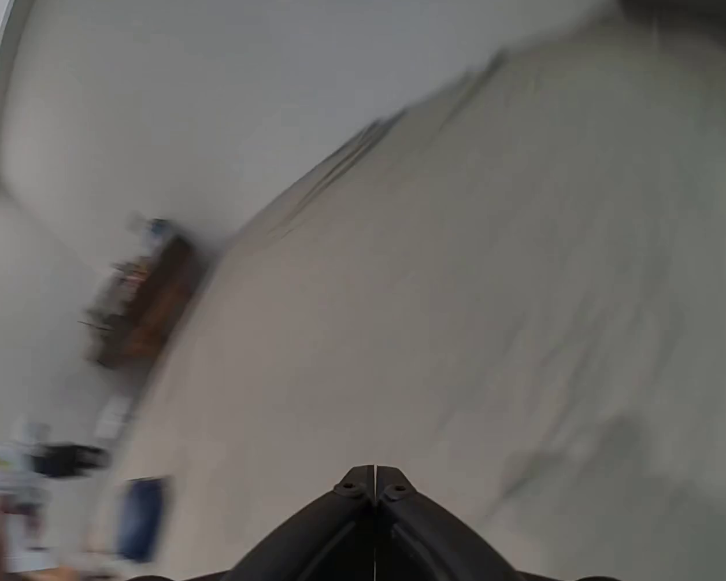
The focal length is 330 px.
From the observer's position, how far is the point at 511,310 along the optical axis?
367mm

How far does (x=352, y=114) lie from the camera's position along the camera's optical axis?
1172 millimetres

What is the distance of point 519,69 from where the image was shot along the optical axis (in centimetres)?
95.2

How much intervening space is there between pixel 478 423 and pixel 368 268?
0.379m

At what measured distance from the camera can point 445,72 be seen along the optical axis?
1029 mm

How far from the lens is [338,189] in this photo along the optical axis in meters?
1.053

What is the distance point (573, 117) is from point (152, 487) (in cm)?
120.6

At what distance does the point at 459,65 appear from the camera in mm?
1002

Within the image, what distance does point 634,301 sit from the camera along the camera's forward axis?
0.272 meters

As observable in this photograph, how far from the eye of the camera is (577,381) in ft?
0.868

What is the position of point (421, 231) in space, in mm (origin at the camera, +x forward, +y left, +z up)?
(596, -107, 110)

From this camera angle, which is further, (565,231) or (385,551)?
(565,231)

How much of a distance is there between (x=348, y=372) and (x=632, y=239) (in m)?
0.424

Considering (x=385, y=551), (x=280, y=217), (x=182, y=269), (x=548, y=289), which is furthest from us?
(x=182, y=269)

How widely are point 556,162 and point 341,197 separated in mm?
636

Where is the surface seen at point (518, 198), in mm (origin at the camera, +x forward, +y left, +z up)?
(496, -255, 158)

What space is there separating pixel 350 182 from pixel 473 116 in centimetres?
43.1

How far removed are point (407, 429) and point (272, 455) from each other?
0.719 ft

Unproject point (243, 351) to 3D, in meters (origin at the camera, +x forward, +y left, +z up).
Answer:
(0.696, 0.268, -0.131)

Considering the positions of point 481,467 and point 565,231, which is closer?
point 481,467

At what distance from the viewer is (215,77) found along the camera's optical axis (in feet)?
3.538

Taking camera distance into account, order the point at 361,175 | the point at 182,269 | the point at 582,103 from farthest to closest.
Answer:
1. the point at 182,269
2. the point at 361,175
3. the point at 582,103

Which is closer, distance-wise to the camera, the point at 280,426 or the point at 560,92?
the point at 280,426
